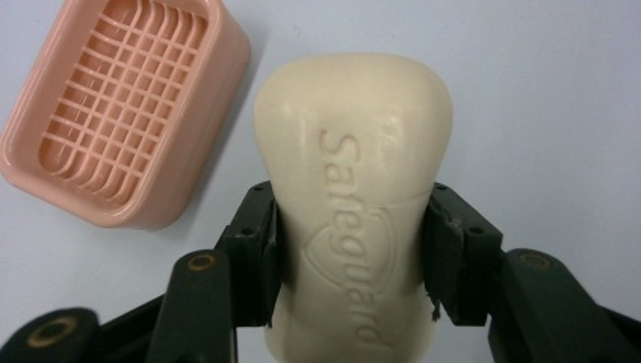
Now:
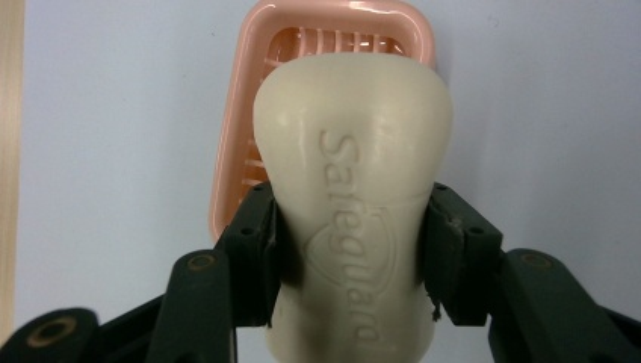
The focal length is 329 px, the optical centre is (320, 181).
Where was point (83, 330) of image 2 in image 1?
on the gripper
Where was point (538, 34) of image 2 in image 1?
[327, 45]
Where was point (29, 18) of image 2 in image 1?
out of view
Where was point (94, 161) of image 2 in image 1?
out of view
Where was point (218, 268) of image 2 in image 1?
on the gripper
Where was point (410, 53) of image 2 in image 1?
[209, 28]
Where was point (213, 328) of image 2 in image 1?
on the gripper
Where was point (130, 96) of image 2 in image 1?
out of view
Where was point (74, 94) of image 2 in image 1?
out of view
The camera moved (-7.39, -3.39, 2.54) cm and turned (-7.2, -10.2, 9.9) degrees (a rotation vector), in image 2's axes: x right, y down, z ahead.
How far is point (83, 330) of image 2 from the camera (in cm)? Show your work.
Same point in image 1: it moves with the camera, so can't triangulate
Estimated depth: about 5.3 cm
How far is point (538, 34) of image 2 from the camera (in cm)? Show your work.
Same point in image 1: (327, 45)
Lens distortion: small
Corrected for the turn = (327, 45) rotated by (7.2, 10.2, -9.9) degrees = (359, -13)
Shift in x = 359 - 538 = -179 px
Pixels from centre = 359 - 320 = 39 px
Depth = (focal length * move right - pixels from centre * move ahead) / shift = (329 * (-7.39) - 39 * 2.54) / (-179) = (-2431.31 - 99.06) / (-179) = -2530.37 / (-179) = 14.1 cm
